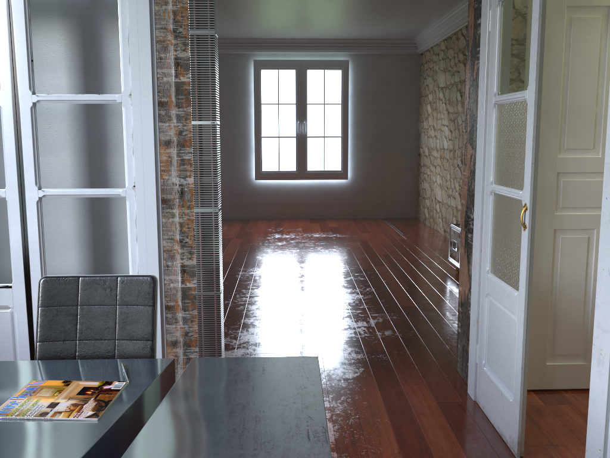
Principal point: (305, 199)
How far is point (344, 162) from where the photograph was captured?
891 centimetres

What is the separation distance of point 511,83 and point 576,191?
0.82 meters

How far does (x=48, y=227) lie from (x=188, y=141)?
3.31ft

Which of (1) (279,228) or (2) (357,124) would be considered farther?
(2) (357,124)

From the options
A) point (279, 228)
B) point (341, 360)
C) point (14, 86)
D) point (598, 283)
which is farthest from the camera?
point (279, 228)

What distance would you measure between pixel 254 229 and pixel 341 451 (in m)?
5.84

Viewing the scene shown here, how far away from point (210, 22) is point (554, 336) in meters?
2.44

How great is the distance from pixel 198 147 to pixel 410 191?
23.4ft

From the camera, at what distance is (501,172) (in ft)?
8.27

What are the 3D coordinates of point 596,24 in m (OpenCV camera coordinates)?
(1.50, -0.90, 2.72)

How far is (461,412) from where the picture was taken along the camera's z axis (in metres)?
2.73

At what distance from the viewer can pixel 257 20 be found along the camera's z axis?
286 inches

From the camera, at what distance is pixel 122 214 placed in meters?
2.82

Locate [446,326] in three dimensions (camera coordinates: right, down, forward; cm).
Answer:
(106, 95, 397)

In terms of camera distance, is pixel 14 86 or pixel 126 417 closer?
pixel 126 417

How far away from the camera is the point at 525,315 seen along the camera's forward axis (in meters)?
2.26

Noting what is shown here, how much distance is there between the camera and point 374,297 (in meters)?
4.68

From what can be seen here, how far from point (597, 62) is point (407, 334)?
2.14 metres

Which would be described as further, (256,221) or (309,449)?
(256,221)

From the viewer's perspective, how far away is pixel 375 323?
4039 millimetres

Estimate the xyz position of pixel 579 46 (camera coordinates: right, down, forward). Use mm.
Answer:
(1426, -794, 2736)

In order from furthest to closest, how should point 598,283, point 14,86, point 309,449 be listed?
point 14,86 > point 598,283 > point 309,449

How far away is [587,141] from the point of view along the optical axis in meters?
2.80
